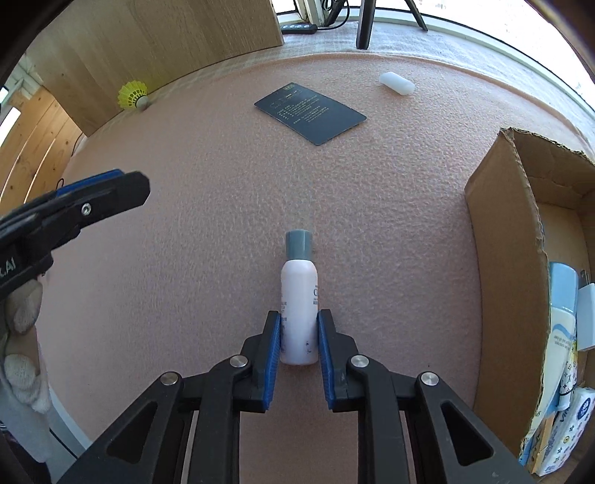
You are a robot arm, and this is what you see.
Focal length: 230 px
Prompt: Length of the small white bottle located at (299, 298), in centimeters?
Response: 7.1 cm

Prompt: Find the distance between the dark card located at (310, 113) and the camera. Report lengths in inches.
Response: 6.5 in

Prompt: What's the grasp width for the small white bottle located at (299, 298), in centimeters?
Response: 1.9 cm

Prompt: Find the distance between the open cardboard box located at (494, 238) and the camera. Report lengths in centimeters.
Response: 8.9 cm

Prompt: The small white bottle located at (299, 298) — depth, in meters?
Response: 0.112 m

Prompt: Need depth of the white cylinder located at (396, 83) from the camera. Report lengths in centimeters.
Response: 15.0 cm

